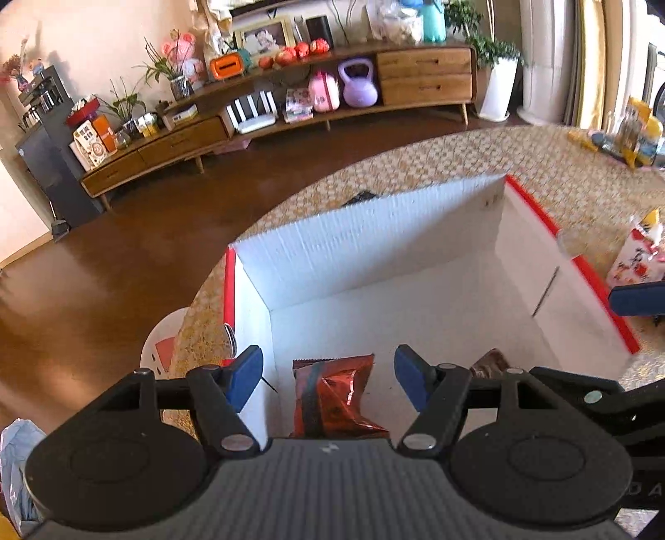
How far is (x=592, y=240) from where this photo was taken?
308 mm

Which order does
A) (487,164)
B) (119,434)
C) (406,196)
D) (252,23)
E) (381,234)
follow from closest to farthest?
(119,434), (406,196), (381,234), (487,164), (252,23)

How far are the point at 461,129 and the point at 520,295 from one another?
1501 mm

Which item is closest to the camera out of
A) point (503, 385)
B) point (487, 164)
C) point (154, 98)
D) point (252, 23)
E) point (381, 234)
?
point (503, 385)

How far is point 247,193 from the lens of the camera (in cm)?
145.2

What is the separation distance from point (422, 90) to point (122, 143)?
1818 mm

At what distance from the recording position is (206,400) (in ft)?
0.263

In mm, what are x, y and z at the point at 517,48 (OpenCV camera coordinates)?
(1074, -1302, 1162)

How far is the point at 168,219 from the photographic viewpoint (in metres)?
1.489

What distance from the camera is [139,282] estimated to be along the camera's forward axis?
4.086ft

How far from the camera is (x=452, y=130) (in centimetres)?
144.3

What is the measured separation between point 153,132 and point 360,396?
1905 millimetres

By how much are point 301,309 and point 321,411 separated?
0.478 feet

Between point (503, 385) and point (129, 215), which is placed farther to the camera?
point (129, 215)

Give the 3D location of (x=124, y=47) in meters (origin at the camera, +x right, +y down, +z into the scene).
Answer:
(-1.271, -1.423, 1.200)

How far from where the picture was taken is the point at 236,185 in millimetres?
1519

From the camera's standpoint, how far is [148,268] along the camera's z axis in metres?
1.290

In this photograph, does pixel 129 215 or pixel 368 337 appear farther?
pixel 129 215

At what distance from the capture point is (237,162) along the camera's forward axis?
5.475 feet

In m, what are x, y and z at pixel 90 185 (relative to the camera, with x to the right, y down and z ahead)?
(-1.625, -0.624, 1.589)

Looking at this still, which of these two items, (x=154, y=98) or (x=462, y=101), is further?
(x=154, y=98)

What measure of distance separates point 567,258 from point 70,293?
2.080 m

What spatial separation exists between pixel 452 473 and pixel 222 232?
1.376 meters
